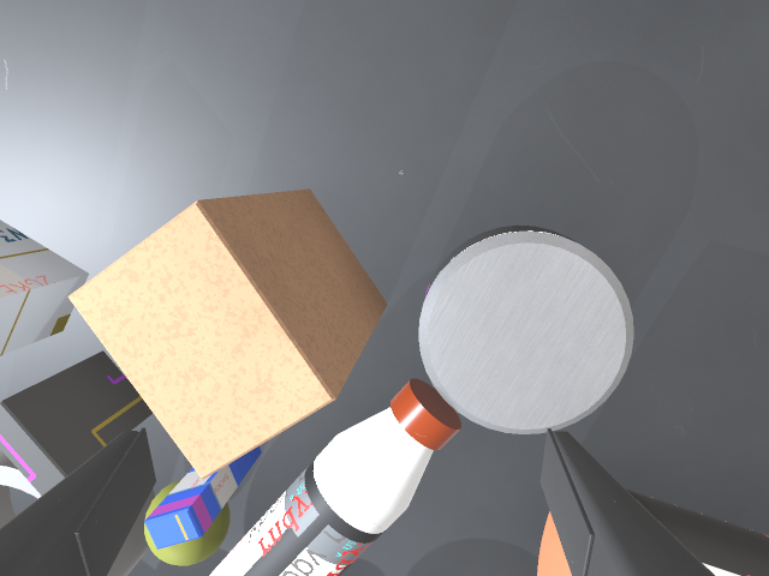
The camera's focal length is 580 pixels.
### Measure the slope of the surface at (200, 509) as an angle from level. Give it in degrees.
90

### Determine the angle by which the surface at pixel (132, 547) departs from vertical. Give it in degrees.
0

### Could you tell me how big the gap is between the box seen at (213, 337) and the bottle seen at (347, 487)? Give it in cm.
3.1

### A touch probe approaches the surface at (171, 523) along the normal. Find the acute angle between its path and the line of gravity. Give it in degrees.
1

